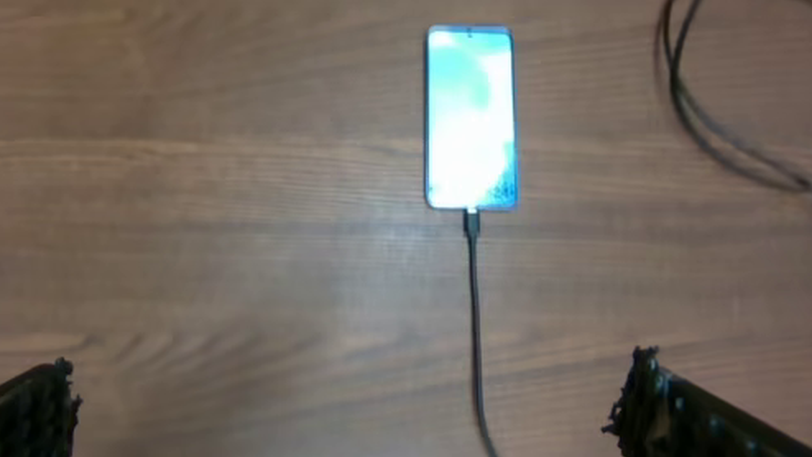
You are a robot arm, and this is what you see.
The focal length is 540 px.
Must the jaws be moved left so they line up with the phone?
no
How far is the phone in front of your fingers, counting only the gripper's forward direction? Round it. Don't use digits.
thirty-eight centimetres
